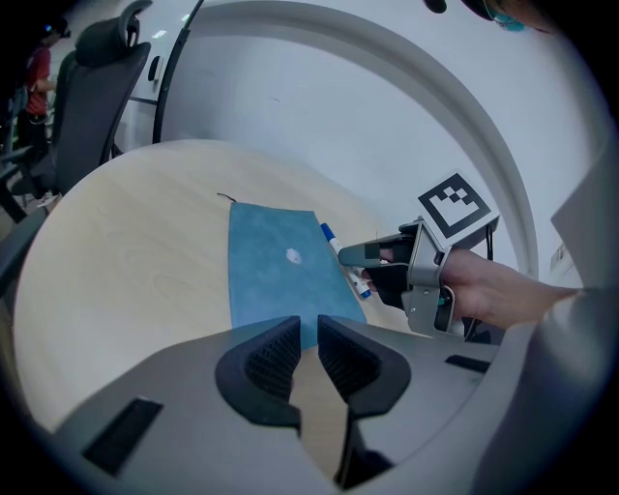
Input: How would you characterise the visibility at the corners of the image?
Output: The corners are dark and obscured, as is typical of a wide-angle fisheye lens.
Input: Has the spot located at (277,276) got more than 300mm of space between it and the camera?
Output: No
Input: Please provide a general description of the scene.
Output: A round, light wooden table holds a flat blue item with a pale spot on it, beside a white and blue marker. A hand fitted with a gripper device bearing a black-and-white square marker reaches in from the right, while the dark jaws of another gripper appear at the bottom. A black office chair and a person in a red top are visible in the background on the left.
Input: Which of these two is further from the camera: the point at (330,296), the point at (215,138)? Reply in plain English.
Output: Farther: the point at (215,138)
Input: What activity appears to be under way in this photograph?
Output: Handling a marker with a gripper
